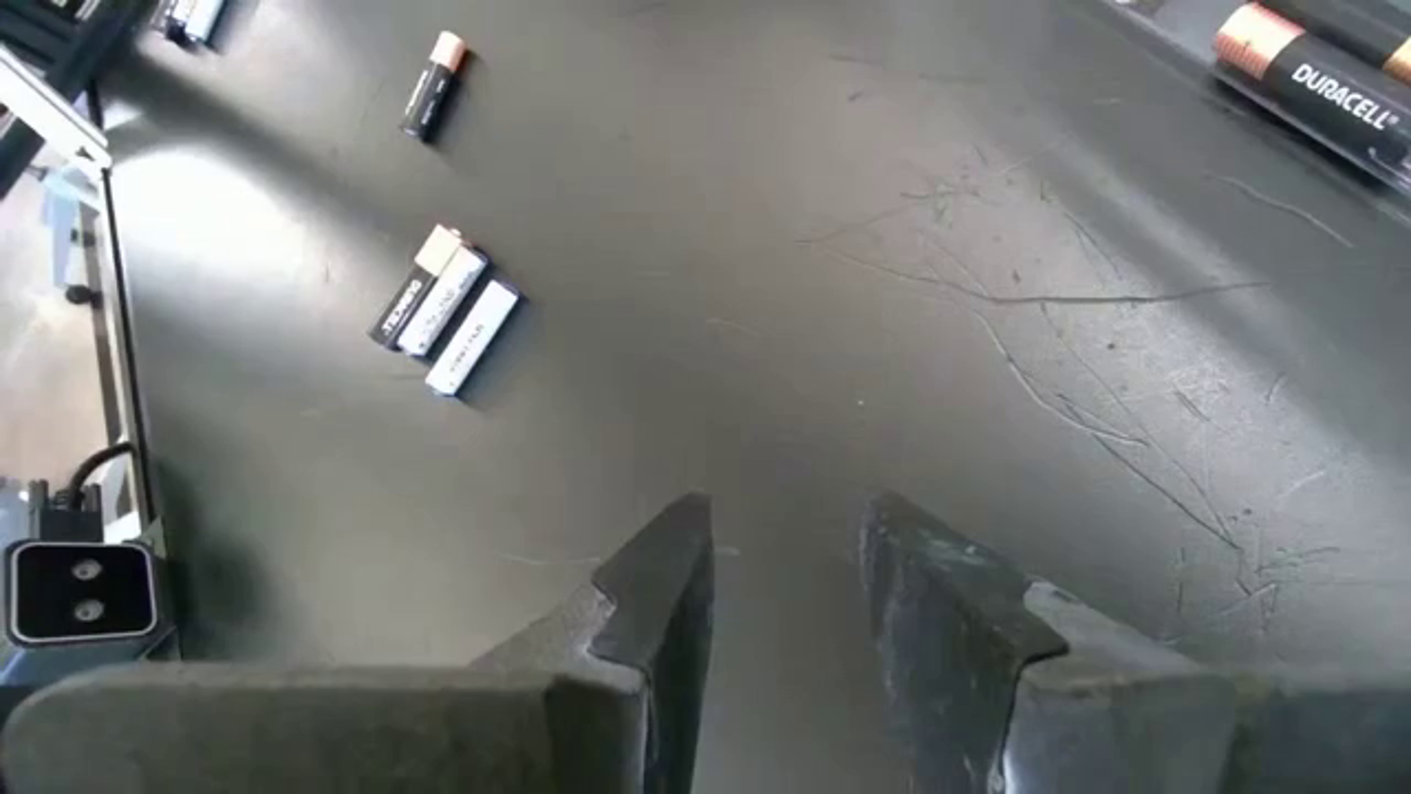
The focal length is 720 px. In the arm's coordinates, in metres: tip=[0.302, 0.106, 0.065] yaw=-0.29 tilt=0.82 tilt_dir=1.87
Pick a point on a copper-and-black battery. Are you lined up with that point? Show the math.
Copper-and-black battery: at (1334, 95)
Spot straight below the gripper: (902, 557)
Gap right in the image ≈ 0.093 m
Gap up in the image ≈ 0.083 m
Image right, in the arm's axes = (cos(yaw), sin(yaw)) = (cos(-0.29), sin(-0.29)) = (0.958, -0.286)
Image up, in the arm's axes = (-sin(yaw), cos(yaw)) = (0.286, 0.958)
Move = gap right * image right + gap up * image up = 0.093 * (0.958, -0.286) + 0.083 * (0.286, 0.958) = (0.113, 0.053) m
Target = tip + move = (0.302, 0.106) + (0.113, 0.053) = (0.415, 0.159) m
Distance to move = sqrt(0.113^2 + 0.053^2) = 0.125 m
Lined up (within 0.02 m)? 0.125 >= 0.02, so no
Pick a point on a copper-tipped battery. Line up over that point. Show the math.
Copper-tipped battery: at (448, 56)
Spot straight below the gripper: (902, 557)
Gap right in the image ≈ -0.160 m
Gap up in the image ≈ 0.200 m
Image right, in the arm's axes = (cos(yaw), sin(yaw)) = (cos(-0.29), sin(-0.29)) = (0.958, -0.286)
Image up, in the arm's axes = (-sin(yaw), cos(yaw)) = (0.286, 0.958)
Move = gap right * image right + gap up * image up = -0.160 * (0.958, -0.286) + 0.200 * (0.286, 0.958) = (-0.096, 0.237) m
Target = tip + move = (0.302, 0.106) + (-0.096, 0.237) = (0.206, 0.343) m
Distance to move = sqrt((-0.096)^2 + 0.237^2) = 0.256 m
Already lined up (within 0.02 m)? 0.256 >= 0.02, so no
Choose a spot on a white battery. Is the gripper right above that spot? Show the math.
White battery: at (497, 301)
Spot straight below the gripper: (902, 557)
Gap right in the image ≈ -0.125 m
Gap up in the image ≈ 0.088 m
Image right, in the arm's axes = (cos(yaw), sin(yaw)) = (cos(-0.29), sin(-0.29)) = (0.958, -0.286)
Image up, in the arm's axes = (-sin(yaw), cos(yaw)) = (0.286, 0.958)
Move = gap right * image right + gap up * image up = -0.125 * (0.958, -0.286) + 0.088 * (0.286, 0.958) = (-0.095, 0.120) m
Target = tip + move = (0.302, 0.106) + (-0.095, 0.120) = (0.207, 0.226) m
Distance to move = sqrt((-0.095)^2 + 0.120^2) = 0.153 m
Lined up (within 0.02 m)? 0.153 >= 0.02, so no
